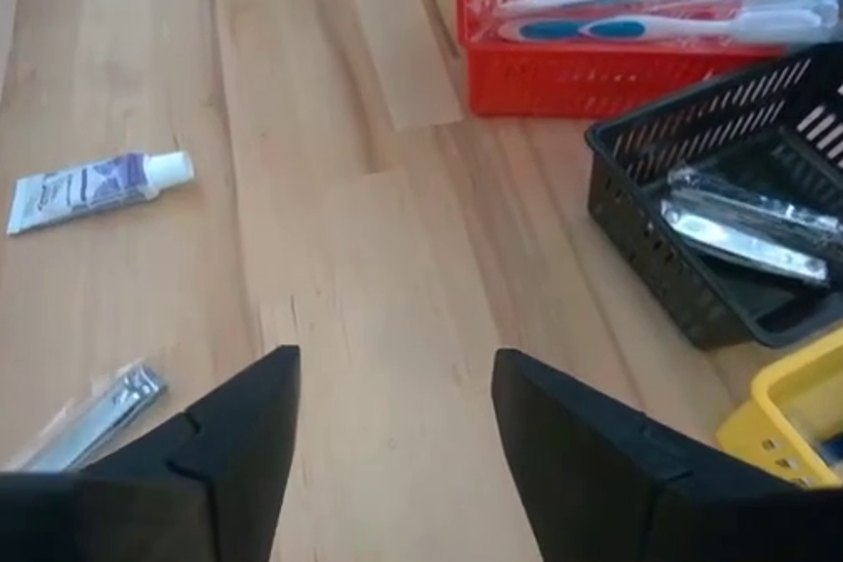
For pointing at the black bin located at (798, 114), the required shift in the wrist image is up.
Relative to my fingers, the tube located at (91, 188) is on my left.
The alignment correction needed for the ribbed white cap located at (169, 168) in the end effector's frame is 108 mm to the left and 8 mm up.
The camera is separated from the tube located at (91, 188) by 280 mm.
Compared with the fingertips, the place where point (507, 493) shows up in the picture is lower.
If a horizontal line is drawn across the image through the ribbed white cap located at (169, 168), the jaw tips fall below it.
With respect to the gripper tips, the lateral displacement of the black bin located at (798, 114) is 223 mm to the right.
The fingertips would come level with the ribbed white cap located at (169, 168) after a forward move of 187 mm.
